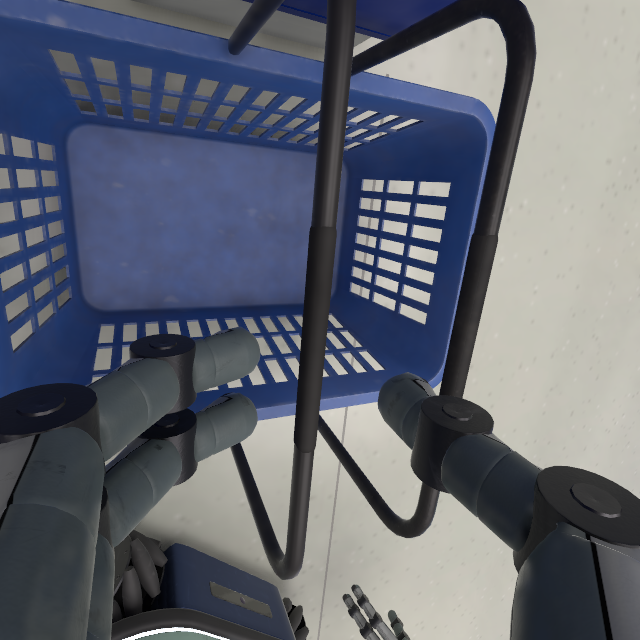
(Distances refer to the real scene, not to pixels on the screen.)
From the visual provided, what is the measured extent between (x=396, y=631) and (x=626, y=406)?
2.942 feet

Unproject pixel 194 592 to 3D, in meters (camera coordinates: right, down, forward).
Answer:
(-0.177, 0.385, 0.553)

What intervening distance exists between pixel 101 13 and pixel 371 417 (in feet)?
2.183

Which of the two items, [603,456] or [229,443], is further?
[603,456]

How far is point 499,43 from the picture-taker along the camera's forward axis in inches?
23.40

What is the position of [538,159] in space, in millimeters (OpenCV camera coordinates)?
(390, -286, 698)

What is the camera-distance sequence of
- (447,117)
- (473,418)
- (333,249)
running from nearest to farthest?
(473,418) → (333,249) → (447,117)

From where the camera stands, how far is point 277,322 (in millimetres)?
531

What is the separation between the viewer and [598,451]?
1.146m

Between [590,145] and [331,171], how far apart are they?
83.6 cm

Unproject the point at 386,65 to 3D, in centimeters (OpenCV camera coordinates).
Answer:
(9.1, -34.9, 53.7)

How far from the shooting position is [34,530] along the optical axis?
4.7 cm

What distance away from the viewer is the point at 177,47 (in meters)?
0.251

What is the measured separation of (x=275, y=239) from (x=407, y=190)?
8.97 inches

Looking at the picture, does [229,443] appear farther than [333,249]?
No

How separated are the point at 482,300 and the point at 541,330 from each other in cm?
79.3

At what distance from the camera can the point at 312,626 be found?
2.865ft

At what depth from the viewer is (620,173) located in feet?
2.613

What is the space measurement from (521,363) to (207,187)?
746 millimetres

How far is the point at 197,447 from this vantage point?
0.361ft

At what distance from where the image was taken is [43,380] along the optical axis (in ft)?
1.119

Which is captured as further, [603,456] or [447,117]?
[603,456]

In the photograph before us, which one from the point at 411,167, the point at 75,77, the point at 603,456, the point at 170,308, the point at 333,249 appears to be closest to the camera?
the point at 333,249
